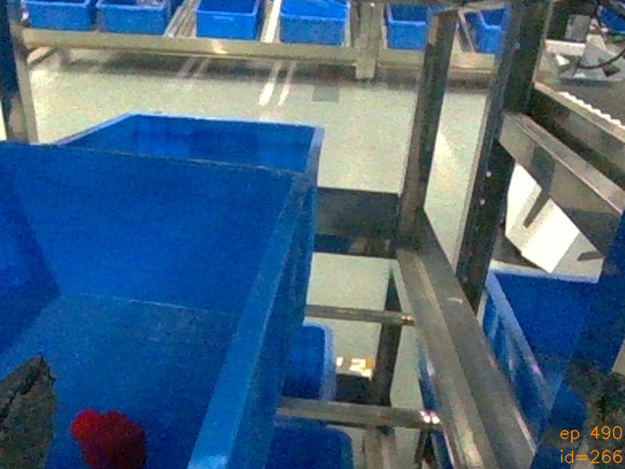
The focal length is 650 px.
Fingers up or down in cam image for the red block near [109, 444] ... down
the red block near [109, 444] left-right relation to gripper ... left
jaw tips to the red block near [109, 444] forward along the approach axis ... 239 millimeters
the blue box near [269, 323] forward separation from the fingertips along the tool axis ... 227 millimeters
